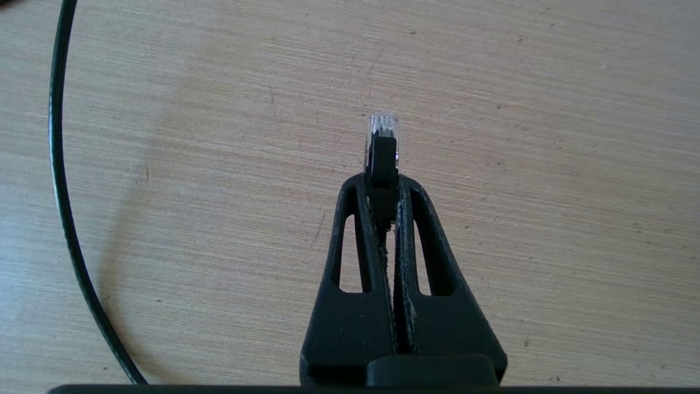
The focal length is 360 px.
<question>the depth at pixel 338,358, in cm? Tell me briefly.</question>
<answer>6.8 cm.</answer>
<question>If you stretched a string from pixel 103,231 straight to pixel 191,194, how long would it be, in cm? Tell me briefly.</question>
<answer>Somewhere around 5.4 cm.</answer>
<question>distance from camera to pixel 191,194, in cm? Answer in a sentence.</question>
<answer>It's about 20.9 cm away.</answer>
